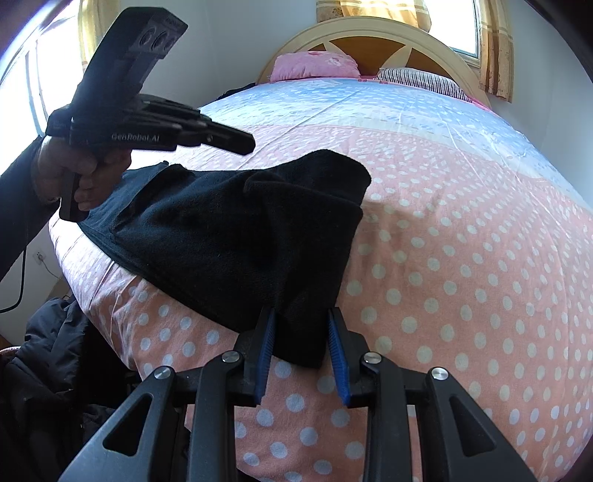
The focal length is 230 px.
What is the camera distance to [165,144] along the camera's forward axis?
0.104 meters

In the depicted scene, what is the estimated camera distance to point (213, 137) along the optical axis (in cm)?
14.1

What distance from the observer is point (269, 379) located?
10.8 centimetres

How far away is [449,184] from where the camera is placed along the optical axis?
0.629 ft

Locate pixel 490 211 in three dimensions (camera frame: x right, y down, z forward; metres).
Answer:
(0.182, -0.042, 0.158)

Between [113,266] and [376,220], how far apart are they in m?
0.264

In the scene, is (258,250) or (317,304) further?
(258,250)

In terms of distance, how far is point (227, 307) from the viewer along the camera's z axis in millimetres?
128

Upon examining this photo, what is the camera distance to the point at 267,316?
0.342 ft

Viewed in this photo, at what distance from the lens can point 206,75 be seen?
153.0cm

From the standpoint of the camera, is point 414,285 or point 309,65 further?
point 309,65

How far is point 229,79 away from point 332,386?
246.0cm

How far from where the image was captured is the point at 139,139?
9.0 cm

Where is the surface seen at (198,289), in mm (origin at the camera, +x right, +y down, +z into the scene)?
(-65, 22, 137)

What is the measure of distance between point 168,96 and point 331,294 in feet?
6.707

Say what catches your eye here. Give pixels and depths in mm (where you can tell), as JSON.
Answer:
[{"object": "polka-dot bed", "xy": [463, 259], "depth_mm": 128}, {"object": "headboard", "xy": [370, 33]}, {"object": "pants", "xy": [237, 237], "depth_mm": 139}]

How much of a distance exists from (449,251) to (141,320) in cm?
23.1

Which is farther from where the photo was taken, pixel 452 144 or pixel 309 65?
pixel 309 65
